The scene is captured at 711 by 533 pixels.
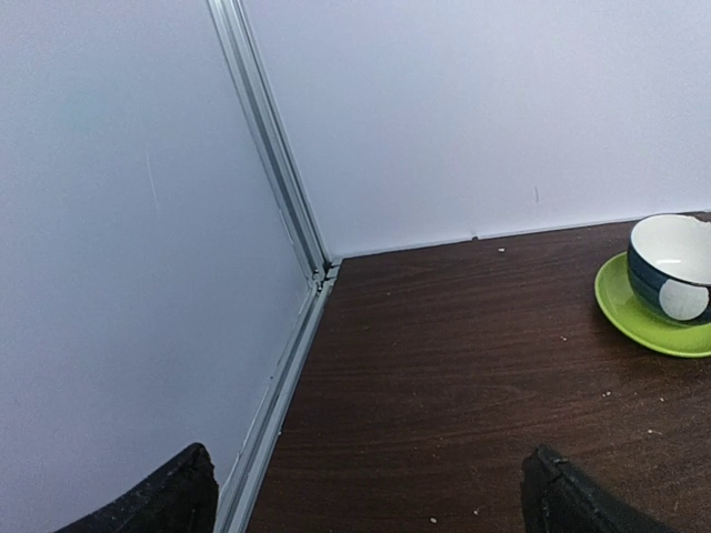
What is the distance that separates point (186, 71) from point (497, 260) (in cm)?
38.6

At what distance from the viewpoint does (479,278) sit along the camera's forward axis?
389mm

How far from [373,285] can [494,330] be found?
0.516ft

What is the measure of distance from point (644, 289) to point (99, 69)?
44.2 centimetres

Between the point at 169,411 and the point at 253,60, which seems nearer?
the point at 169,411

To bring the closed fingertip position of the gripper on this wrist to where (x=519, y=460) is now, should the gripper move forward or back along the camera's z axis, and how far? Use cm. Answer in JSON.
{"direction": "forward", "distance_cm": 11.7}

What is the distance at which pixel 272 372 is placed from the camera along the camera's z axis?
1.219 ft

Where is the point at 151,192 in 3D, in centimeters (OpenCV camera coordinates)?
(-16.2, -6.5, 24.8)

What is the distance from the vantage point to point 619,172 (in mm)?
397

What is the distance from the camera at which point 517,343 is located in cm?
29.7

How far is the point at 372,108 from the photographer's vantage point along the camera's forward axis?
417mm

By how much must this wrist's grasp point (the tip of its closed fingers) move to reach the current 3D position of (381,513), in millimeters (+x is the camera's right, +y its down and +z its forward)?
(10, 97, 112)

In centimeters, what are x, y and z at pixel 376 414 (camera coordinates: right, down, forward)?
(0.9, 10.6, 27.6)

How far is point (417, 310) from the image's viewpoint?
0.373 metres

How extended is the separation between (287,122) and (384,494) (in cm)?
42.0

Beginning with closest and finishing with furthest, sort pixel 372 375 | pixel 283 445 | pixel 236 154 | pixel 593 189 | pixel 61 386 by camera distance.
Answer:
pixel 61 386 < pixel 283 445 < pixel 372 375 < pixel 236 154 < pixel 593 189

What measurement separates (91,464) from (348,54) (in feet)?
1.496

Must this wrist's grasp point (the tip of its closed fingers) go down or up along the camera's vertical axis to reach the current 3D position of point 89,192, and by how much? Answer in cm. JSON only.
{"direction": "up", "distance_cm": 10.8}

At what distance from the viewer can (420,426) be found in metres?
0.256

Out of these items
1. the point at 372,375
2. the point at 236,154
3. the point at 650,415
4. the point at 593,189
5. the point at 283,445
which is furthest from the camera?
the point at 593,189

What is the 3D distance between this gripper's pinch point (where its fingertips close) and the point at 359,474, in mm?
164

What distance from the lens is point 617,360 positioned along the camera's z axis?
24.6cm

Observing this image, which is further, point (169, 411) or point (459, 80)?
point (459, 80)

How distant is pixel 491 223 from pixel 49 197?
18.44 inches

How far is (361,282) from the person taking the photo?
0.440m

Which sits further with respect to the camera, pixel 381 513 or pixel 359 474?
pixel 359 474

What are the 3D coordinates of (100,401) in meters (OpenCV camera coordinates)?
(-0.159, 0.074, 0.178)
